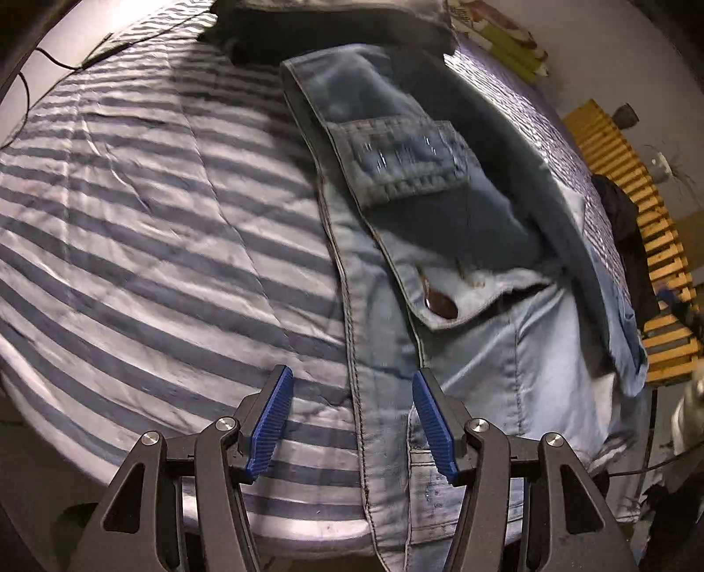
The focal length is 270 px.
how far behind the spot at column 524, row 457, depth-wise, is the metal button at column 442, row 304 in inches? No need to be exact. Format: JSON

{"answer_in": 4}

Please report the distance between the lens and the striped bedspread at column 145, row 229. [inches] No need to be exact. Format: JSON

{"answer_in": 5}

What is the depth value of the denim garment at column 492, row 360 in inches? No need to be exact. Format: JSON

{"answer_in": 6}

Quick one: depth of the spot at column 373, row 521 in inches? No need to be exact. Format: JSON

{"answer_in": 5}

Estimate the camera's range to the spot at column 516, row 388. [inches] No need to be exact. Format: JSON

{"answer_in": 6}

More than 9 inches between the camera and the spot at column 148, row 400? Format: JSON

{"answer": false}

